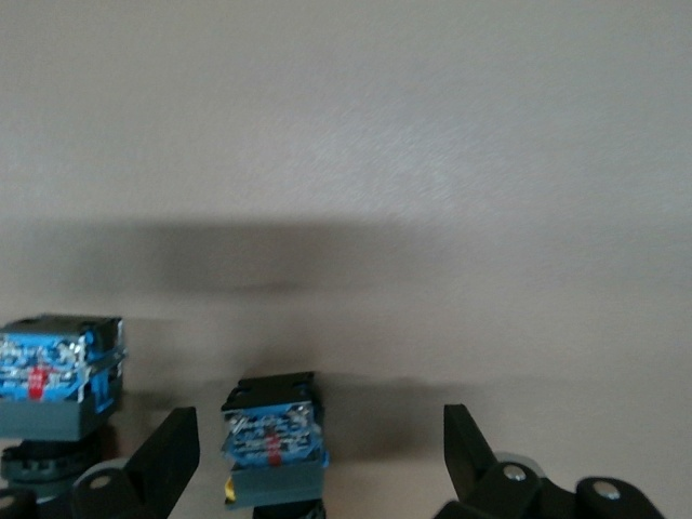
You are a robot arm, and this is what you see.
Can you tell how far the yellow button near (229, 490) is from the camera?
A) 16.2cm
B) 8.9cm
A) 16.2cm
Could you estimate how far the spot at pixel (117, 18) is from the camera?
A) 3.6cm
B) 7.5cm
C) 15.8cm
C) 15.8cm
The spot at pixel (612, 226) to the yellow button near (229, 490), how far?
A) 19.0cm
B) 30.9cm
A) 19.0cm
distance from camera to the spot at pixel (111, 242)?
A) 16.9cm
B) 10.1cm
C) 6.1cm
A) 16.9cm
